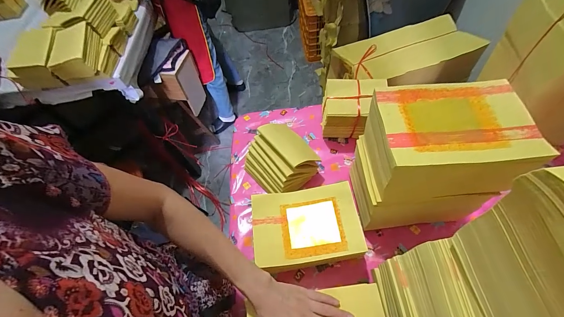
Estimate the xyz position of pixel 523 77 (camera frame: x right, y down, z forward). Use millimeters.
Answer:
(555, -186, 576)

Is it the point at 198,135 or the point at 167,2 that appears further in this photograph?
the point at 198,135

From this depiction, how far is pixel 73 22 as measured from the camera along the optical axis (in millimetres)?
865

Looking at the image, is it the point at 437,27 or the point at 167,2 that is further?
the point at 167,2

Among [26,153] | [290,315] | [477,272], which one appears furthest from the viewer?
[290,315]

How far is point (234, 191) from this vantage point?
28.15 inches

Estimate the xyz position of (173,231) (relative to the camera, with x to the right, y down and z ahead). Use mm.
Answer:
(-171, 114, 393)

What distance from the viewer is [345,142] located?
74.7 centimetres

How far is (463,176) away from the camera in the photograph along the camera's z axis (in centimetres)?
40.1

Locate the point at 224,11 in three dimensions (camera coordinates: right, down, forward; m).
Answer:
(-0.552, -1.413, 2.407)

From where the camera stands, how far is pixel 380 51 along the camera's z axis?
0.913 metres

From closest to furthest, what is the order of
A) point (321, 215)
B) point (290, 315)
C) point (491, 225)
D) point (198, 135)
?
1. point (491, 225)
2. point (290, 315)
3. point (321, 215)
4. point (198, 135)

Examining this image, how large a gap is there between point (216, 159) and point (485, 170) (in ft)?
4.770

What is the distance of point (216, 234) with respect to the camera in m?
0.409

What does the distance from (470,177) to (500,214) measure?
19.1cm

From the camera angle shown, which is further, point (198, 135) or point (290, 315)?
point (198, 135)

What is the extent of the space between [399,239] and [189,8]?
1.319 meters

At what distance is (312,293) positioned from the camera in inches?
17.04

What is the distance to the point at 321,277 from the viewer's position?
579mm

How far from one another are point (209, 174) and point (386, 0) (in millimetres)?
1286

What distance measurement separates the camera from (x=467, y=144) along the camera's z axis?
0.386 metres

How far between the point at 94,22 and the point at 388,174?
4.088 feet

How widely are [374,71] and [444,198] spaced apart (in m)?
0.570
